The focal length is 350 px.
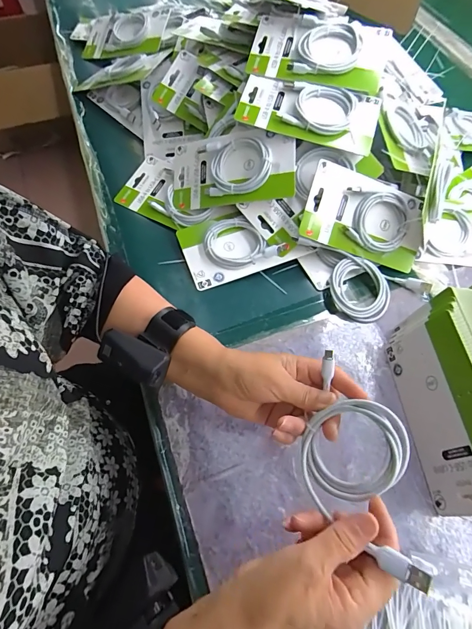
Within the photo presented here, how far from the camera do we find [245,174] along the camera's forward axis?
47.8 cm

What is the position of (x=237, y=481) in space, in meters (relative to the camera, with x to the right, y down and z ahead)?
(0.002, 0.168, 0.354)

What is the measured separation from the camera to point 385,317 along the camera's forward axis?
462 mm

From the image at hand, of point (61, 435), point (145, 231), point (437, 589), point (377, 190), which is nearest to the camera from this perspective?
point (61, 435)

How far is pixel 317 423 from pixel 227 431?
11.2 cm

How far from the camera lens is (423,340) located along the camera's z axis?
0.385m

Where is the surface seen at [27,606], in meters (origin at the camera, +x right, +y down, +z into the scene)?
(-0.120, 0.167, 0.202)

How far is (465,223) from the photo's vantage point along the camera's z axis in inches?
20.48

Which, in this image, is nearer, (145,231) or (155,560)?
(155,560)

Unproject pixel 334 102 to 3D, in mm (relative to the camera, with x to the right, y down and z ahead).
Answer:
(131, -282, 468)

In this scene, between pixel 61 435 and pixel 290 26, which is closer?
pixel 61 435

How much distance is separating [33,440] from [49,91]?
1655 millimetres

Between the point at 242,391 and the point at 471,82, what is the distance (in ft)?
3.009

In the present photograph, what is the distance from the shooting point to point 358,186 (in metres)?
0.453

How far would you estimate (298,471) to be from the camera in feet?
1.195

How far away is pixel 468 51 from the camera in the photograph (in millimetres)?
826

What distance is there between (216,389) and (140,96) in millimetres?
538

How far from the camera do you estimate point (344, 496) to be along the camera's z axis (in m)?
0.276

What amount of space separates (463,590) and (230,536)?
0.217m

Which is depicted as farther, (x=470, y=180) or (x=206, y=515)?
(x=470, y=180)

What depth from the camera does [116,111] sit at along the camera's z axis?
0.623 meters

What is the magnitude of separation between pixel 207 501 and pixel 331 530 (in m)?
0.140

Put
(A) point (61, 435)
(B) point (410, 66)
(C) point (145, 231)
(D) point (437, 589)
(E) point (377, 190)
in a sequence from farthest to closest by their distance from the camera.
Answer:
1. (B) point (410, 66)
2. (C) point (145, 231)
3. (E) point (377, 190)
4. (D) point (437, 589)
5. (A) point (61, 435)
